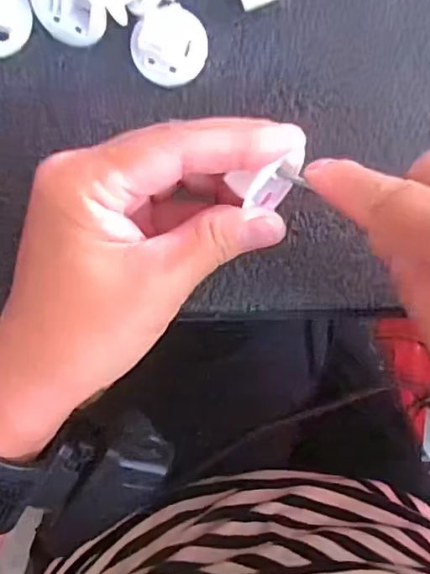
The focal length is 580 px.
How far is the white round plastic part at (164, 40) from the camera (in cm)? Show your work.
Edge pixels: (169, 3), (169, 88)
Real span: about 3.7 cm
Span in pixels = 88 - 3 = 85 px
Depth = focal length * real span / span in pixels = 580 * 3.7 / 85 = 25.2 cm
